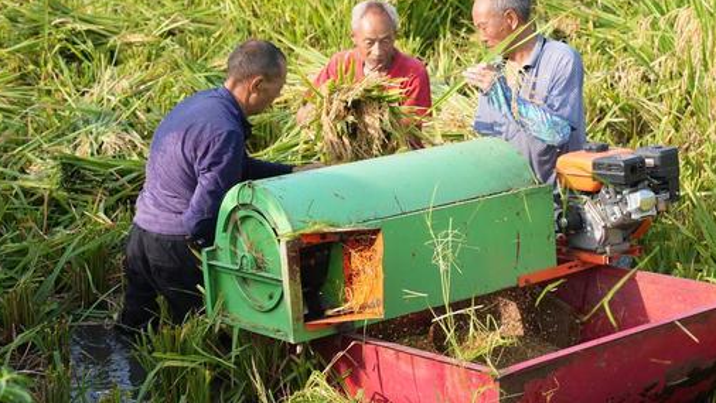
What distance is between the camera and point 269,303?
515 cm

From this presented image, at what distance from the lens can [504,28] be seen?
234 inches

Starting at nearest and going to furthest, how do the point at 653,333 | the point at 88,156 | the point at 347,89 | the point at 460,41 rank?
the point at 653,333 < the point at 347,89 < the point at 88,156 < the point at 460,41

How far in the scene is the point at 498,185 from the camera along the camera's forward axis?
5.41m

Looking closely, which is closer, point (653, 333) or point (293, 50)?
point (653, 333)

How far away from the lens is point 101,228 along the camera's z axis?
6899 millimetres

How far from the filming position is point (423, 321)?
568 centimetres

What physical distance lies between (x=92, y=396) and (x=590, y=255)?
217cm

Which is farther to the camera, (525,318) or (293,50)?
(293,50)

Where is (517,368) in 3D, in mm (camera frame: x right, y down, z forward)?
(552, 579, 4653)

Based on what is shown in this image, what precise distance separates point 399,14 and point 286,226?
13.2 feet

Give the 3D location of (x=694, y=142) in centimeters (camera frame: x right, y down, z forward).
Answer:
(178, -31, 707)

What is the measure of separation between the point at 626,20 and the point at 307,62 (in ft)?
6.58

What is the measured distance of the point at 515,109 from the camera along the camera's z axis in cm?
586

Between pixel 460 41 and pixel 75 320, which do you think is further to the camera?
pixel 460 41

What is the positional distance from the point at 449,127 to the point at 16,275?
7.87 ft

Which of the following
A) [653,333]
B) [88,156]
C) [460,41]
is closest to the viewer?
[653,333]

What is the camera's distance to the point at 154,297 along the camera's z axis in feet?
19.9

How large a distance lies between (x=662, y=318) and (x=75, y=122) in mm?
3825

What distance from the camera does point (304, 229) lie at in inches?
195

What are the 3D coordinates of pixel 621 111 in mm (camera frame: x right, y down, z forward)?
(1507, -517, 7641)

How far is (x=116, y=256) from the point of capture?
680 centimetres

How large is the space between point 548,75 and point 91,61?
3.84m
